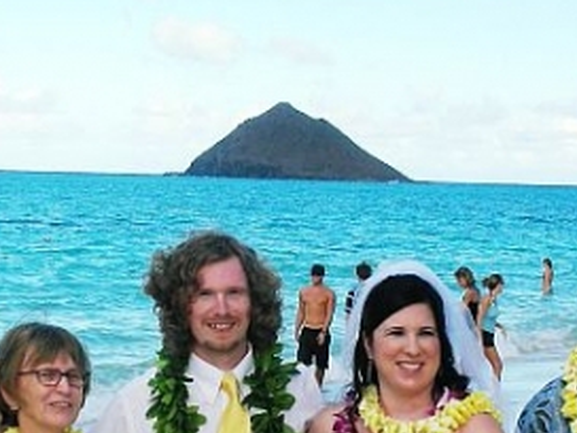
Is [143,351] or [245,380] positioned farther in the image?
[143,351]

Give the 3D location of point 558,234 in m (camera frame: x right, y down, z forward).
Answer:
(13.30, 0.93, 66.49)

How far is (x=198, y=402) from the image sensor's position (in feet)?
13.8

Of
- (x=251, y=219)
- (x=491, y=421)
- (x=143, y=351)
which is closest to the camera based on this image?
(x=491, y=421)

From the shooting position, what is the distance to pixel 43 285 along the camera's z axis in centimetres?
3054

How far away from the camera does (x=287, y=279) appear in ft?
115

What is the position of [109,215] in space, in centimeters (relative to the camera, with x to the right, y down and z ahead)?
(-908, -6, 6672)

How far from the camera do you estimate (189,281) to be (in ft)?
13.7

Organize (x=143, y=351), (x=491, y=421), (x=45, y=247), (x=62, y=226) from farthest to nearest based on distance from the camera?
(x=62, y=226), (x=45, y=247), (x=143, y=351), (x=491, y=421)

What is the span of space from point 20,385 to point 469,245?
53.5 m

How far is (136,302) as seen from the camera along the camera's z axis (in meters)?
27.5

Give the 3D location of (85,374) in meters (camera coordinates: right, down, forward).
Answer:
(-0.57, 0.45, 3.70)

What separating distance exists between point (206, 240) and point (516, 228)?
68.1 metres

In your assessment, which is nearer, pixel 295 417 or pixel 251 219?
pixel 295 417

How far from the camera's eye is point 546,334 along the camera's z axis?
24385 millimetres

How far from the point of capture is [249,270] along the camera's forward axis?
4234 millimetres

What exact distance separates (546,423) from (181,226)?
57.3m

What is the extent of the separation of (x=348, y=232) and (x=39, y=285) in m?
33.4

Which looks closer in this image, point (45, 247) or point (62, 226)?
point (45, 247)

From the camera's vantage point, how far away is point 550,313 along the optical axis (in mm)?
27824

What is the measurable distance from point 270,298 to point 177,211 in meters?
71.9

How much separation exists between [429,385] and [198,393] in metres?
0.75

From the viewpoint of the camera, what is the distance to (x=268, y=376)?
13.7ft
